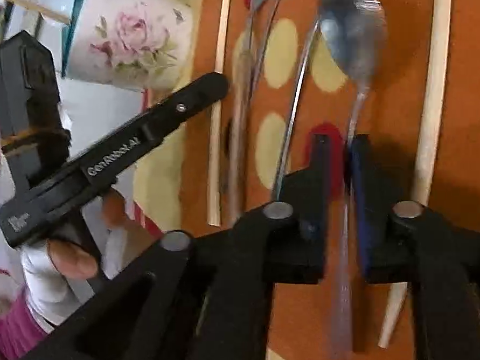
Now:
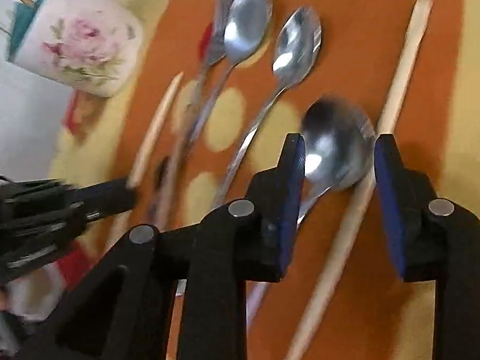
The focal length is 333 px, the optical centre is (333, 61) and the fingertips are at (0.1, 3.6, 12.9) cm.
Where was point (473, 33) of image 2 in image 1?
out of view
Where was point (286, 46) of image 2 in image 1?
out of view
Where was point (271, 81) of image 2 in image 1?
out of view
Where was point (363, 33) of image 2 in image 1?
out of view
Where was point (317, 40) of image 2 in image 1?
out of view
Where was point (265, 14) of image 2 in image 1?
out of view
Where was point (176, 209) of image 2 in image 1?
[248, 164]
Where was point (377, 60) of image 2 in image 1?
out of view
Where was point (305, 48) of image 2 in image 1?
out of view
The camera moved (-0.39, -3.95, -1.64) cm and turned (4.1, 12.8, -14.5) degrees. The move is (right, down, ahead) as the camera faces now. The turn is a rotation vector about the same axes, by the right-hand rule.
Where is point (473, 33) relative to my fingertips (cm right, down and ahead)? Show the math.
Same point in image 1: out of view, so can't triangulate
Depth ≈ 14.7 cm
Right of the camera ≈ 6.6 cm
Down from the camera ≈ -1.3 cm
From the fingertips = (right, down, depth) - fingertips = (6.6, -1.3, 14.7) - (0.1, 3.6, 12.9) = (6.5, -4.9, 1.8) cm
Would the fingertips close on that exact spot? no
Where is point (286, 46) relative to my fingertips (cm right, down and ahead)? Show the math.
Same point in image 1: out of view, so can't triangulate
Depth ≈ 17.7 cm
Right of the camera = (x - centre x) * depth / focal length = (286 - 333) * 17.7 / 333 = -2.5 cm
Down from the camera = (y - centre y) * depth / focal length = (46 - 61) * 17.7 / 333 = -0.8 cm
From the fingertips = (right, down, depth) - fingertips = (-2.5, -0.8, 17.7) - (0.1, 3.6, 12.9) = (-2.6, -4.4, 4.8) cm
Would the fingertips close on that exact spot? no
